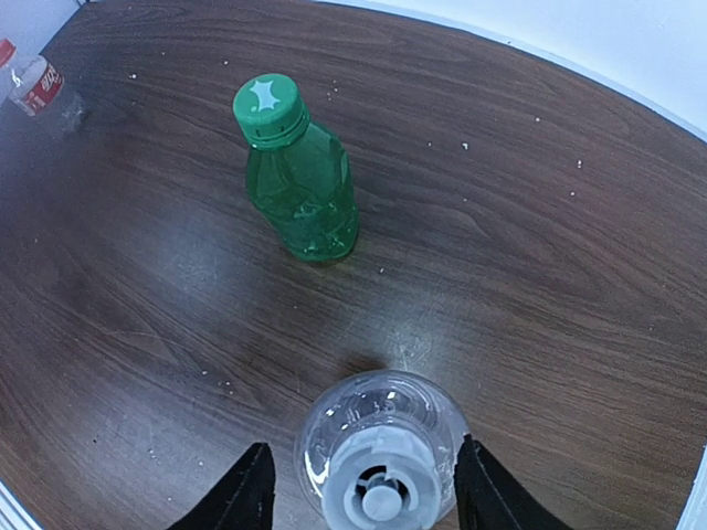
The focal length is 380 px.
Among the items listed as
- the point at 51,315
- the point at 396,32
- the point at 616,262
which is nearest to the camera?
the point at 616,262

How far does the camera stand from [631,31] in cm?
26.8

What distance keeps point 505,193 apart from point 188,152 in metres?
0.298

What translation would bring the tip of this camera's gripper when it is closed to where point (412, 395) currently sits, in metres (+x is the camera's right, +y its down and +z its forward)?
(0.017, -0.007, 0.034)

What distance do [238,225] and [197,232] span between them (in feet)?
0.130

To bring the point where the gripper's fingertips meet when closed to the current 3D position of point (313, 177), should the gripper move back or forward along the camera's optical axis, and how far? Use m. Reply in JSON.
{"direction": "forward", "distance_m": 0.088}

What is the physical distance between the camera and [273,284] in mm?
289

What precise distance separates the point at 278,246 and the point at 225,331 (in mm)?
80

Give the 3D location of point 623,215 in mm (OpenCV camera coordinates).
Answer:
(244, -43, 284)

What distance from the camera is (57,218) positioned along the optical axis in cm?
32.8

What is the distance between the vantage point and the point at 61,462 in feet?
0.824

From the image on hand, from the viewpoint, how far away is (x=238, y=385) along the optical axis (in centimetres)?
26.7

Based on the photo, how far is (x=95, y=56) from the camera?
1.344 feet

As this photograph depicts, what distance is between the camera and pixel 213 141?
1.094ft

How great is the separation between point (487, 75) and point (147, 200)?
36.2 centimetres

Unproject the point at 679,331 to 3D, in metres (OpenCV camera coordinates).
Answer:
(0.292, 0.063, 0.249)

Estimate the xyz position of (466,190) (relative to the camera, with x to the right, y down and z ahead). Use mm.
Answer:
(90, -60, 300)

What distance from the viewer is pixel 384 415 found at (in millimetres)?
115

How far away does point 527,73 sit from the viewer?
1.099 feet

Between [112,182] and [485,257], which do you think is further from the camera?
[112,182]

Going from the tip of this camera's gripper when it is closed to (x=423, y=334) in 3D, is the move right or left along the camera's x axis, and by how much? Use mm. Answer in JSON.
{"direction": "right", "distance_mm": 46}

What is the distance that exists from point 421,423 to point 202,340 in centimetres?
22.1

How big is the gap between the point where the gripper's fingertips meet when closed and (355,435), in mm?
13

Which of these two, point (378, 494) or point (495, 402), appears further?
point (495, 402)

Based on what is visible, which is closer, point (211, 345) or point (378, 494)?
point (378, 494)

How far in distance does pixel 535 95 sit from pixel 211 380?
1.307 feet

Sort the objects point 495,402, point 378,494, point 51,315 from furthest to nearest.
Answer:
point 51,315, point 495,402, point 378,494
